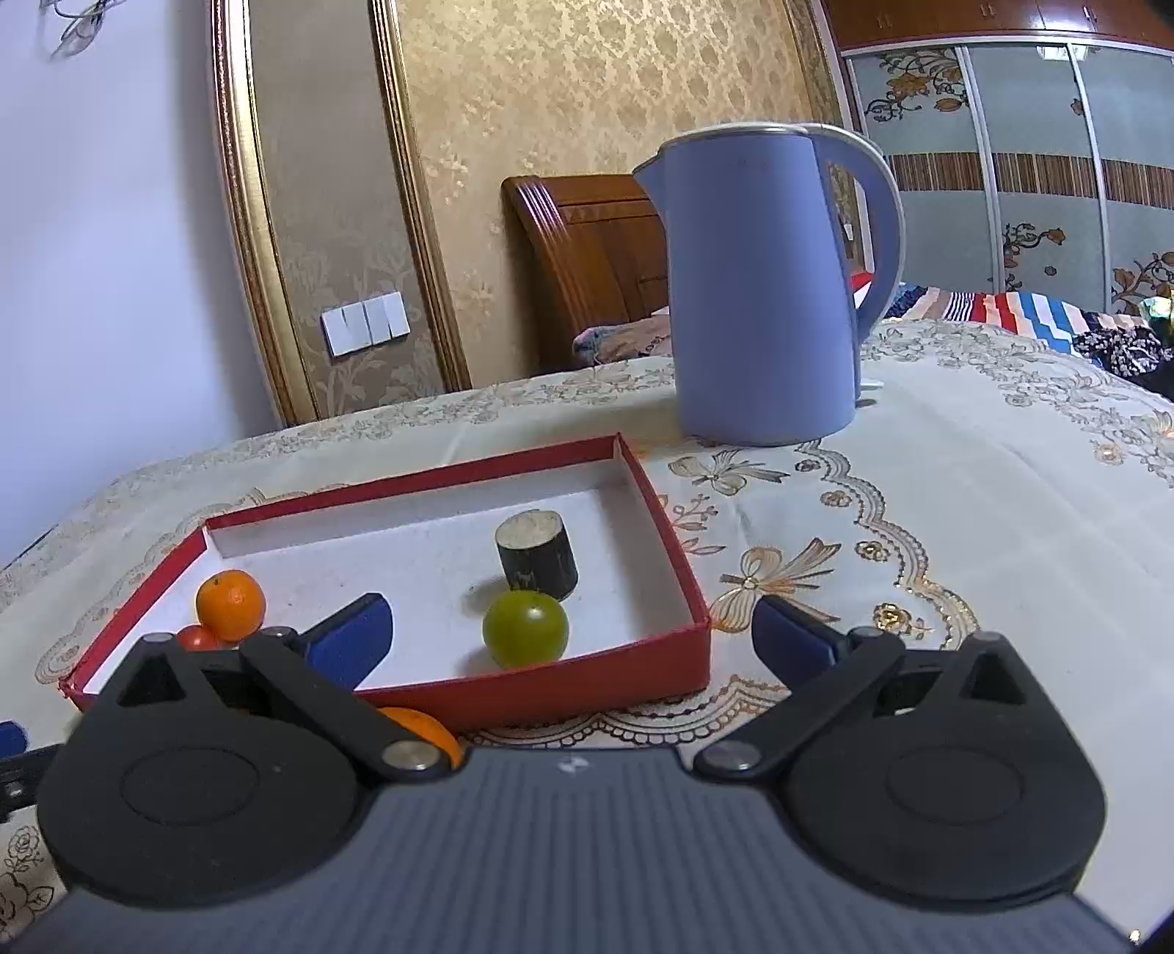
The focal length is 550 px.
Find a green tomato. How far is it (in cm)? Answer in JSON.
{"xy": [523, 627], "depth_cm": 19.9}
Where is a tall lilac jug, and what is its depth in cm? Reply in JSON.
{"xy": [768, 326], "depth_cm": 35.3}
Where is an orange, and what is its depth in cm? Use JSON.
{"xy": [230, 601], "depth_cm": 25.1}
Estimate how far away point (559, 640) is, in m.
0.201
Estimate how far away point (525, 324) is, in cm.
130.3
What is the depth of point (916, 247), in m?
2.736
